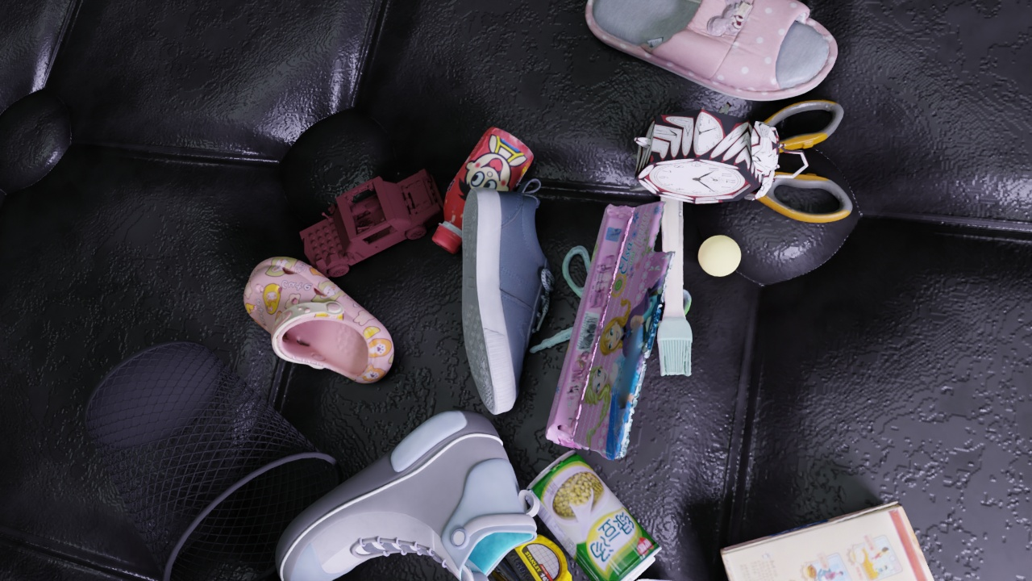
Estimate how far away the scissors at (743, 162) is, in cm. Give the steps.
Edges: (635, 140), (840, 121)
True size across the line of sight ≈ 20.9 cm
Apparent size = √((840 - 635)² + (140 - 121)²) = 206 px
Focal length ≈ 740 px
Depth = focal length · true size / apparent size = 740 · 20.9 / 206 = 75.1 cm
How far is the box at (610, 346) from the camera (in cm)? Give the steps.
Edges: (649, 203), (585, 449)
True size across the line of sight ≈ 23.0 cm
Apparent size = √((649 - 585)² + (449 - 203)²) = 254 px
Depth = focal length · true size / apparent size = 740 · 23.0 / 254 = 67.0 cm
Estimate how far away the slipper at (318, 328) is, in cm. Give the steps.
Edges: (251, 272), (380, 380)
True size across the line of sight ≈ 17.8 cm
Apparent size = √((380 - 251)² + (380 - 272)²) = 168 px
Depth = focal length · true size / apparent size = 740 · 17.8 / 168 = 78.4 cm
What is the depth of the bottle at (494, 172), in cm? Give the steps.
Edges: (518, 138), (441, 247)
True size across the line of sight ≈ 14.4 cm
Apparent size = √((518 - 441)² + (247 - 138)²) = 133 px
Depth = focal length · true size / apparent size = 740 · 14.4 / 133 = 80.1 cm
